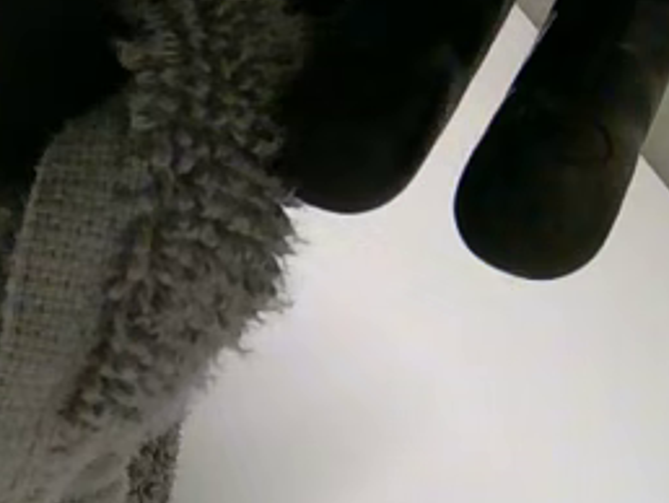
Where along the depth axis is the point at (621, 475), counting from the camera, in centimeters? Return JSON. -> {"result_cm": 39.8}
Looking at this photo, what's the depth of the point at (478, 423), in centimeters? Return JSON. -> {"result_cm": 35.9}
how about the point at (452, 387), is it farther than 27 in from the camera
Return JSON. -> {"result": false}
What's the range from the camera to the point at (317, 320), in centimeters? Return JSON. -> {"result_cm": 34.0}
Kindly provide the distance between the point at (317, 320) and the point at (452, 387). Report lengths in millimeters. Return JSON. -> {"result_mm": 58}
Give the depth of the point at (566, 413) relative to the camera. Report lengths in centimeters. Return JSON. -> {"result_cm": 40.3}
